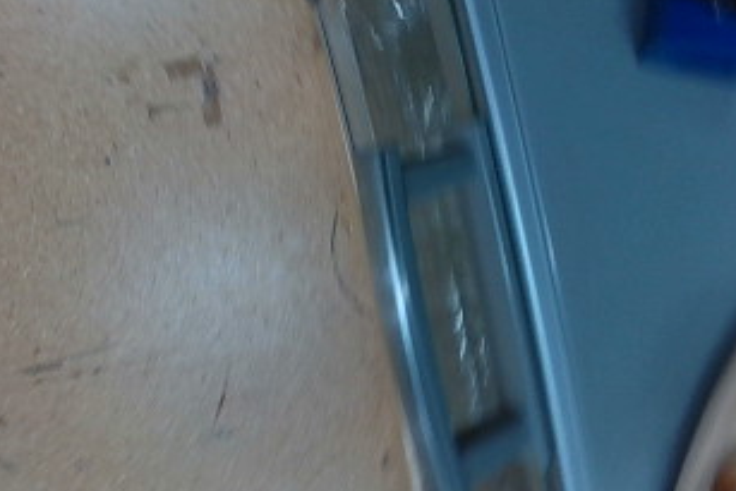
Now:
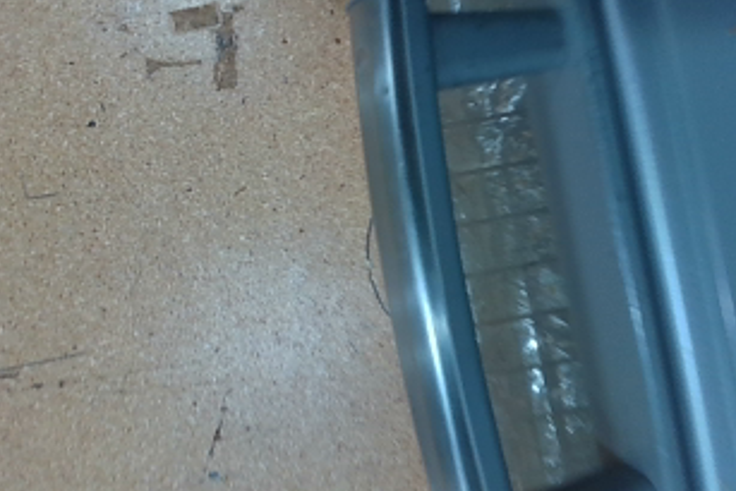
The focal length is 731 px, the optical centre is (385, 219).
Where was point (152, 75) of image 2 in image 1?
[153, 117]
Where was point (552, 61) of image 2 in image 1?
[468, 176]
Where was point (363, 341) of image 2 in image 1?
[332, 321]
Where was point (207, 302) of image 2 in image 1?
[209, 299]
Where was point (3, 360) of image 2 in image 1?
[48, 355]
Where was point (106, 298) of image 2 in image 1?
[129, 301]
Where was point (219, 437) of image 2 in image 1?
[223, 403]
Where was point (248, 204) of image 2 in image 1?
[237, 218]
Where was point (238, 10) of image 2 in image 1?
[218, 59]
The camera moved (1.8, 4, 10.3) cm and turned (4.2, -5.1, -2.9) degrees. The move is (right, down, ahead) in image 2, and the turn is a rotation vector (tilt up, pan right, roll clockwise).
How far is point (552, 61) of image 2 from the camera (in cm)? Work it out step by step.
Same point in image 1: (468, 176)
Lens distortion: small
Without the rotation = (468, 176) rotated by (-4.2, 5.1, 2.9) degrees = (535, 235)
Parallax in y = 235 - 61 = 174 px
Pixels from centre = 235 - 219 = 16 px
Depth = (focal length · move down - pixels from centre · move ahead) / parallax = (731 · 4 - 16 · 10.3) / 174 = (2924 - 164.8) / 174 = 2759.2 / 174 = 15.9 cm
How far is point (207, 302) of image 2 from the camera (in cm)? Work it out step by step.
Same point in image 1: (209, 299)
Lens distortion: small
Without the rotation = (209, 299) rotated by (-4.2, 5.1, 2.9) degrees = (270, 345)
Parallax in x = 270 - 207 = 63 px
Pixels from centre = 270 - 385 = -115 px
Depth = (focal length · move right - pixels from centre · move ahead) / parallax = (731 · 1.8 - (-115) · 10.3) / 63 = (1315.8 - (-1184.5)) / 63 = 2500.3 / 63 = 39.7 cm
